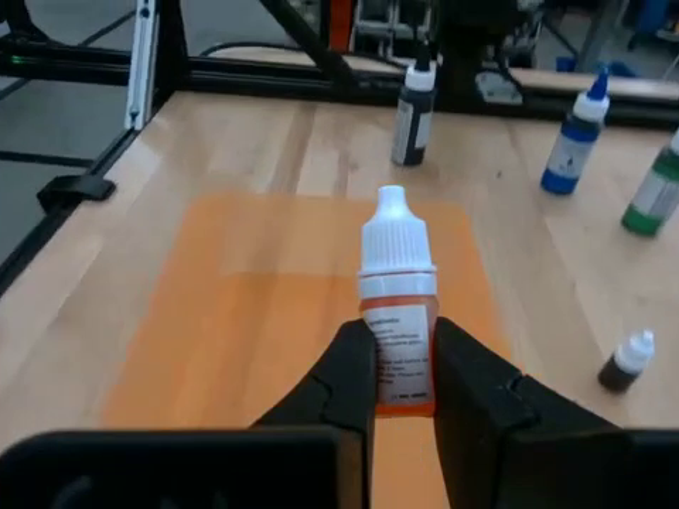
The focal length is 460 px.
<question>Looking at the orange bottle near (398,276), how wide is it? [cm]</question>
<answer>1.6</answer>
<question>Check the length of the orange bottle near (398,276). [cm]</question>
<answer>5.0</answer>
